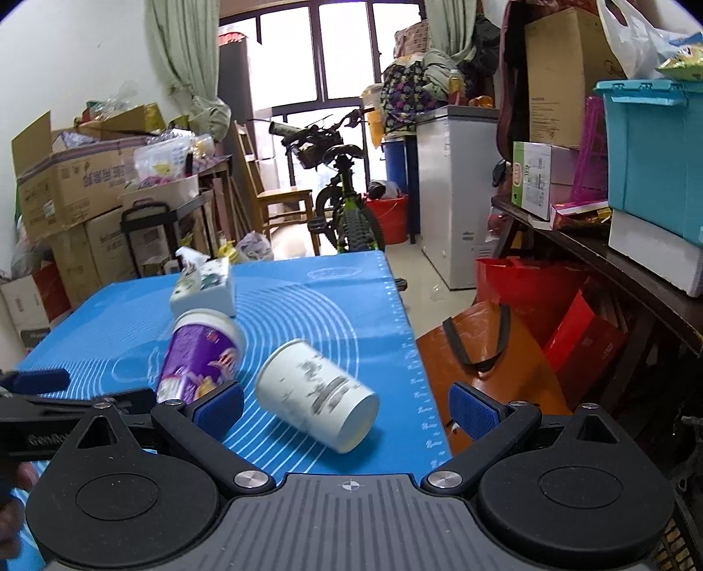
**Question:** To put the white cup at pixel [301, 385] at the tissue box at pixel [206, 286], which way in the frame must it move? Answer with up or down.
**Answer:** up

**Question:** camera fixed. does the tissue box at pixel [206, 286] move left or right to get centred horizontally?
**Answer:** right

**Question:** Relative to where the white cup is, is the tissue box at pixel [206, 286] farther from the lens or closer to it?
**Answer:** farther

